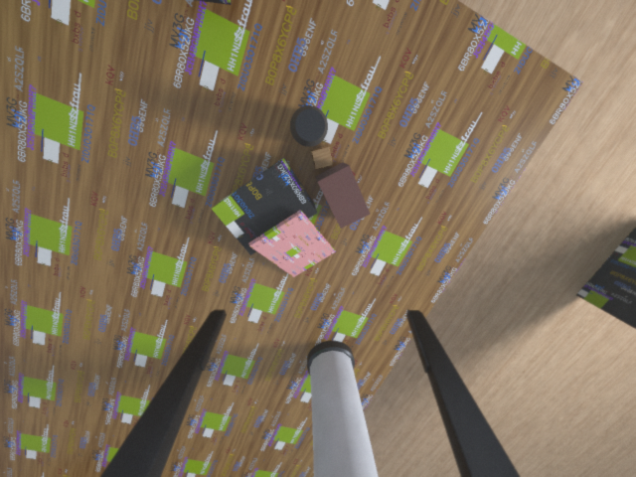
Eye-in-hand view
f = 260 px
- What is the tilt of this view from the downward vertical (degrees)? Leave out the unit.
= 22
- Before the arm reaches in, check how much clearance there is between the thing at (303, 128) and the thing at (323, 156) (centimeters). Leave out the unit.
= 0.7
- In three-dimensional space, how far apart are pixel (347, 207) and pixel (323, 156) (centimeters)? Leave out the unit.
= 7.3
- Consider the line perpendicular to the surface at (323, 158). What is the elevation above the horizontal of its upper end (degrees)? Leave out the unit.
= 90
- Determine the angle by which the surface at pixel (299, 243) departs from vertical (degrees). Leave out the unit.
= 58
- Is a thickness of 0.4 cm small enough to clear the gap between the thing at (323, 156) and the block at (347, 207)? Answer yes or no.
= yes
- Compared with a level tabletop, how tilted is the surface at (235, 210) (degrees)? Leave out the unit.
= 0
